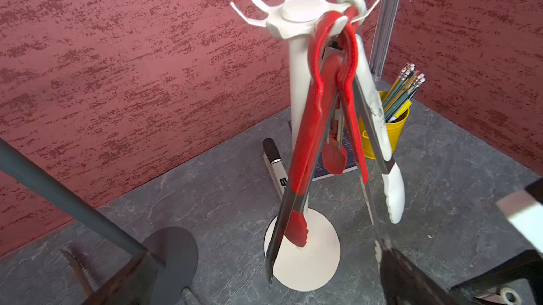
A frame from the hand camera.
the yellow cup horizontal offset from tool tip ... Right by 25.4 centimeters
fingers to the yellow cup forward along the gripper's pointing direction ... 35.3 centimeters
